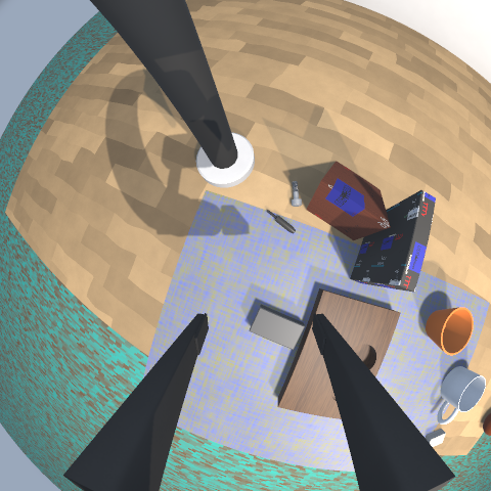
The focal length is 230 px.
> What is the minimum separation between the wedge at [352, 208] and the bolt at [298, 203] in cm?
0.8 centimeters
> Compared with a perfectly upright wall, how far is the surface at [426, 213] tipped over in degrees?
90°
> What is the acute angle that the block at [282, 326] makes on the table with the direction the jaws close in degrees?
24°
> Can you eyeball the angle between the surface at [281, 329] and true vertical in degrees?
90°
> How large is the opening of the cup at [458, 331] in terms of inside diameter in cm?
6.9 centimeters
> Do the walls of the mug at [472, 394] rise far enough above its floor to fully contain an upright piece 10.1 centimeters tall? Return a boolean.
false
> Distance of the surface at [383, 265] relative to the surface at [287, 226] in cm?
14.4 centimeters
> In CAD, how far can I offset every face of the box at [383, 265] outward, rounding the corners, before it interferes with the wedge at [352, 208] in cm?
0.5 centimeters
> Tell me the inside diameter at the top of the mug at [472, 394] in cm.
7.1 centimeters
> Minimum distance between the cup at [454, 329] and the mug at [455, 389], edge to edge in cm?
7.9 centimeters
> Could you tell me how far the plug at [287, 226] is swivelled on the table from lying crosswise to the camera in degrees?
40°
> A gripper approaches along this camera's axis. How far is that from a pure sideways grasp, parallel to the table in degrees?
81°
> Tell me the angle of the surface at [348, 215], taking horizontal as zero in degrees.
90°
